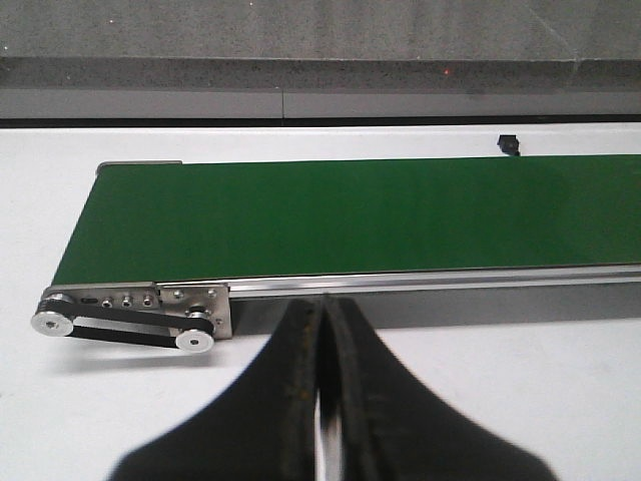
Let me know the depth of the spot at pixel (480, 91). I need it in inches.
26
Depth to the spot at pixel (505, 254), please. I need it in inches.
16
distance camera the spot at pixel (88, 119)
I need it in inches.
25
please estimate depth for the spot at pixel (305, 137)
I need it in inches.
25
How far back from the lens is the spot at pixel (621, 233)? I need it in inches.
16
